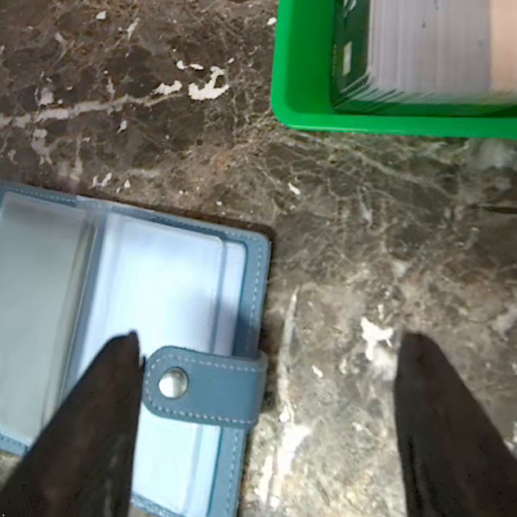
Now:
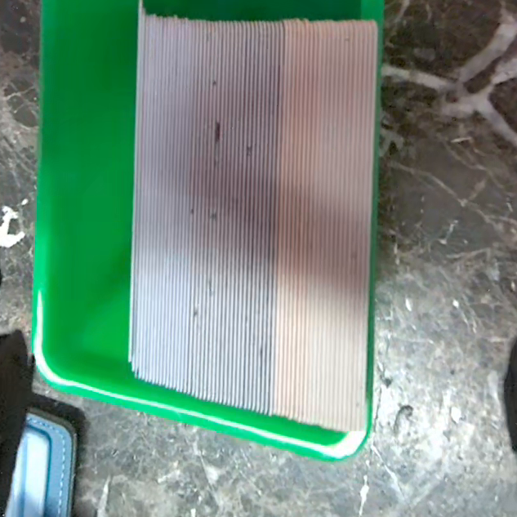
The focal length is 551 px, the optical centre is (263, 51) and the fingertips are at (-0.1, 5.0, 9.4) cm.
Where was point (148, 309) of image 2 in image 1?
[382, 28]
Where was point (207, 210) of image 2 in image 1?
out of view
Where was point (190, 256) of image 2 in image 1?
out of view
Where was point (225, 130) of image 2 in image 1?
out of view
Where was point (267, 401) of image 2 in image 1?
[486, 80]
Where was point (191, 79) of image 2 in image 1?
out of view
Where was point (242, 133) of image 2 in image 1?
out of view
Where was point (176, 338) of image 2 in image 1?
[406, 46]
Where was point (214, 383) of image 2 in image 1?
[438, 77]
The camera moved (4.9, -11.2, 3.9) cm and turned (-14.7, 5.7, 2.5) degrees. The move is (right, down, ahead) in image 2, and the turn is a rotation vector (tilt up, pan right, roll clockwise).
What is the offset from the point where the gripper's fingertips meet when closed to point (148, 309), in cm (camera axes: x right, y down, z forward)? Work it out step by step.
Same point in image 1: (382, 28)
Lens distortion: small
Without the rotation = (382, 28) rotated by (14.7, -5.7, -2.5) degrees = (325, -121)
Parallax in y = -121 − 309 = -430 px
Pixels from centre = -121 − 51 = -172 px
Depth = (focal length × move down − pixels from centre × move ahead) ÷ parallax = (551 × (-11.2) − (-172) × 3.9) ÷ (-430) = (-6171.2 − (-670.8)) ÷ (-430) = -5500.4 ÷ (-430) = 12.8 cm
Right of the camera ≈ -2.7 cm
Down from the camera ≈ 5.6 cm
From the fingertips = (right, down, depth) − fingertips = (-2.7, 5.6, 12.8) − (-0.1, 5.0, 9.4) = (-2.6, 0.6, 3.4) cm
Would closing now pinch that exact spot? no
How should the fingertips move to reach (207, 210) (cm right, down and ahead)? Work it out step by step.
Same point in image 1: out of view, so can't triangulate
Depth by eye ≈ 13.0 cm
Right of the camera ≈ -1.3 cm
Down from the camera ≈ 3.5 cm
From the fingertips = (right, down, depth) − fingertips = (-1.3, 3.5, 13.0) − (-0.1, 5.0, 9.4) = (-1.2, -1.5, 3.6) cm
Would closing now pinch that exact spot? no
